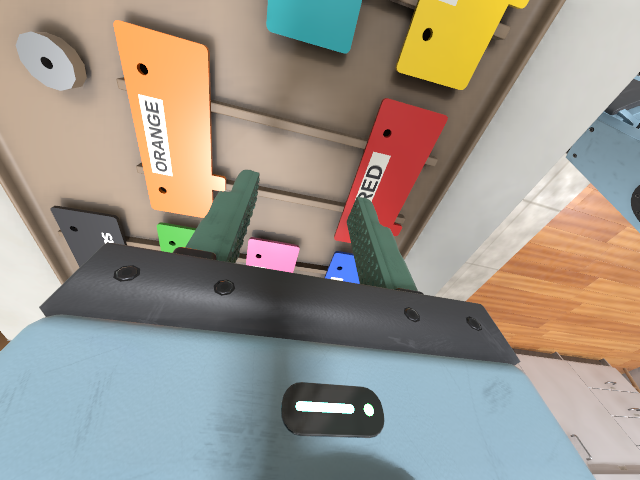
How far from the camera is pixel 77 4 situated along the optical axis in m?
0.132

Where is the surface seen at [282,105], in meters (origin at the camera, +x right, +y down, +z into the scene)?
(-0.026, -0.092, 0.167)

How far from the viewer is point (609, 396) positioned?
6.692 feet

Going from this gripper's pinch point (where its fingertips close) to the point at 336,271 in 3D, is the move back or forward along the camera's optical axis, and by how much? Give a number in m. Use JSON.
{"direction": "forward", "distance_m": 0.104}

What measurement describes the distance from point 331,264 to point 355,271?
0.028 m

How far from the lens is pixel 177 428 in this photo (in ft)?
0.118

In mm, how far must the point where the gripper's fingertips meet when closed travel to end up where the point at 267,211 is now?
79

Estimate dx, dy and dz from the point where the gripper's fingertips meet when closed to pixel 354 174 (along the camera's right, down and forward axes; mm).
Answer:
(37, -28, 50)

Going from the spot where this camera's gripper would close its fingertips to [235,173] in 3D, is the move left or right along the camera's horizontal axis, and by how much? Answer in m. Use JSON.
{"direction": "left", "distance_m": 0.060}

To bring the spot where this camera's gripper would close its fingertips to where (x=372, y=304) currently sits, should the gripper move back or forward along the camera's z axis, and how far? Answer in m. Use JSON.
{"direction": "back", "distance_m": 0.084}

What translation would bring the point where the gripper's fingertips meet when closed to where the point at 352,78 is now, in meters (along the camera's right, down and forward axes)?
(0.030, -0.080, 0.008)

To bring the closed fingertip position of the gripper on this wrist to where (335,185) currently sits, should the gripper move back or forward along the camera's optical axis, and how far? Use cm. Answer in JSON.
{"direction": "forward", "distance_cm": 5.5}

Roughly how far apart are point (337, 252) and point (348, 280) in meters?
0.043

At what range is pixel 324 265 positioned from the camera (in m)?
0.264

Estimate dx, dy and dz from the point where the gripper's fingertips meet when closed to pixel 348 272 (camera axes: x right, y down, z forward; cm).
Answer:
(3.8, 6.0, 10.6)

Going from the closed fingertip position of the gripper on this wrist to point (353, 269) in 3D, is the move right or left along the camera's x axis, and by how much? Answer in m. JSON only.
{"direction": "right", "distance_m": 0.043}

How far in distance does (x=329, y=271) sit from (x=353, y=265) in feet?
0.085

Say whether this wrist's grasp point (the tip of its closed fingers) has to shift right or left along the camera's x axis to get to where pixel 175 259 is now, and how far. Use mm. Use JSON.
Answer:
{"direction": "left", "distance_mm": 27}

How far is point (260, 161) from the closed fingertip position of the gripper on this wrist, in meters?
0.066

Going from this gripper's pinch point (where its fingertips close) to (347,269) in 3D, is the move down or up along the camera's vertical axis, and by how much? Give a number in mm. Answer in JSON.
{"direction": "down", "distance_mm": 56}
